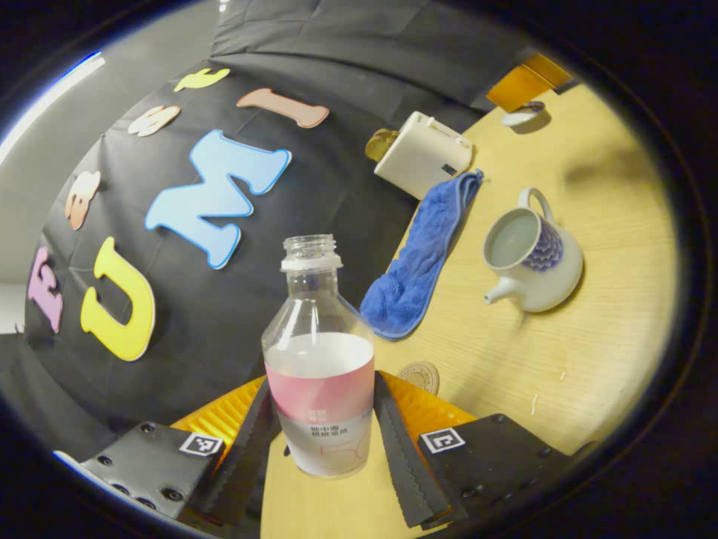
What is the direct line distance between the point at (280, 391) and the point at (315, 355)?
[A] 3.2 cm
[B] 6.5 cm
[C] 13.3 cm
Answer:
A
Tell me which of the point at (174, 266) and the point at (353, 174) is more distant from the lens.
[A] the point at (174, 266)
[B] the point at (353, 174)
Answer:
B
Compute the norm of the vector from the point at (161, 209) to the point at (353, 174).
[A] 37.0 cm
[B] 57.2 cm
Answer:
B
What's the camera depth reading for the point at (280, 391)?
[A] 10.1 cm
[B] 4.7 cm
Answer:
A
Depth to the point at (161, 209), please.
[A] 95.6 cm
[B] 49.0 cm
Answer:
B
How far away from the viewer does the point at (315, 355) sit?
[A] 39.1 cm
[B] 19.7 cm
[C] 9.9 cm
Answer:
C
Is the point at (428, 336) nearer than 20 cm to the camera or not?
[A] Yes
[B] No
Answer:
B
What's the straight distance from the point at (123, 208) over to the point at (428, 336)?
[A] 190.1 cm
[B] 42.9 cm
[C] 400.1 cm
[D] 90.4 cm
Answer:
D
